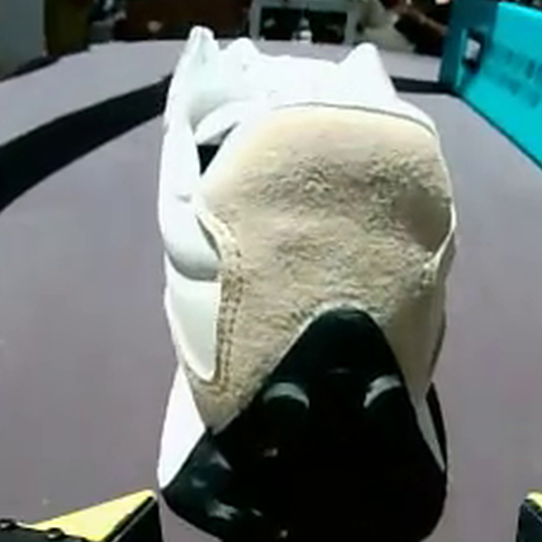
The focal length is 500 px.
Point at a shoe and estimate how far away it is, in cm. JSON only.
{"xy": [305, 212], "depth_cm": 8.9}
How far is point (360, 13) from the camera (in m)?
2.440
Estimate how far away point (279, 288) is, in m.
0.093
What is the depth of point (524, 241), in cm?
31.1
